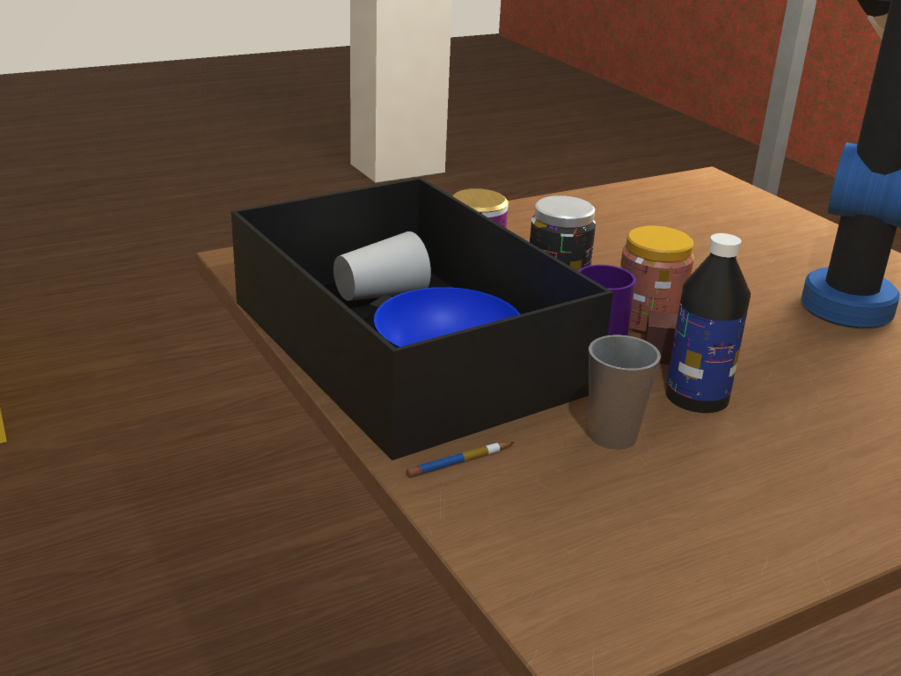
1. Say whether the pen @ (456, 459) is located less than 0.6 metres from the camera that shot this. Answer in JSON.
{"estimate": false}
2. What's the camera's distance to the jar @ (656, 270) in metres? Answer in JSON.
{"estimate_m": 1.20}
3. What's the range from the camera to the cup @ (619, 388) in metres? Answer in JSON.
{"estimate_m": 0.99}
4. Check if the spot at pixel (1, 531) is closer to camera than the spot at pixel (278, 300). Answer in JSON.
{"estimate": false}
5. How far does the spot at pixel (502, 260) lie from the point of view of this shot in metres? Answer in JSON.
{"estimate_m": 1.22}
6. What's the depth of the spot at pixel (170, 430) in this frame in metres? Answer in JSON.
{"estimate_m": 2.40}
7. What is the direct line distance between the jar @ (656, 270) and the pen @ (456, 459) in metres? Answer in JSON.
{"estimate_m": 0.37}
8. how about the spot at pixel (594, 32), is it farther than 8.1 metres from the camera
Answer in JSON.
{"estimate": false}
